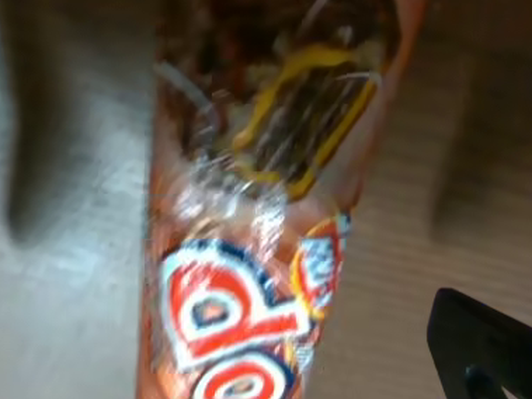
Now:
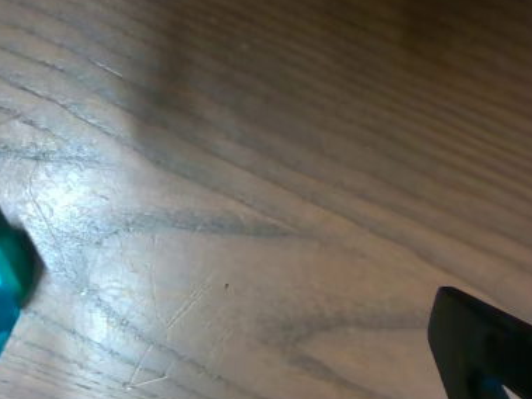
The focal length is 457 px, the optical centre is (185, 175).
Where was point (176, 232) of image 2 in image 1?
out of view
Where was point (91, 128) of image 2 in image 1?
out of view
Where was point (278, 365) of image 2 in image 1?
out of view
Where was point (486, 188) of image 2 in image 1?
out of view
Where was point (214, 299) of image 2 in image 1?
out of view
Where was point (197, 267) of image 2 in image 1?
out of view
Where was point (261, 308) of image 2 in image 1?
out of view
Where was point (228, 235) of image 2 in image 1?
out of view
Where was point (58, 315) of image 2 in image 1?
out of view
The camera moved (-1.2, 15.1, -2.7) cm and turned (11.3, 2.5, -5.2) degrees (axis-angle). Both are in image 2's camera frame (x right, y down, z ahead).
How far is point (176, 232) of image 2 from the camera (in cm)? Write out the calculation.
Match in image 1: out of view, so can't triangulate
Depth by eye ≈ 17.5 cm
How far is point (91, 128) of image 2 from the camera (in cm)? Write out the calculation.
Match in image 1: out of view, so can't triangulate
Depth by eye ≈ 16.3 cm
